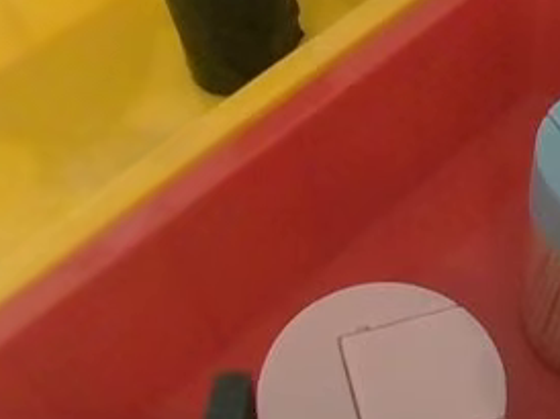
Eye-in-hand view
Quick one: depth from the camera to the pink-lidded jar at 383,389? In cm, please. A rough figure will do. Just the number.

15

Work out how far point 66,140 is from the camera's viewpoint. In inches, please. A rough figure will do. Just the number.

13

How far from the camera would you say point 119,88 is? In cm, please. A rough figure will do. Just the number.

34

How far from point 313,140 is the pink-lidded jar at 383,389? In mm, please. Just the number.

94

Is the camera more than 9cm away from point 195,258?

Yes.

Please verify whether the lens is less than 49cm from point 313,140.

Yes.

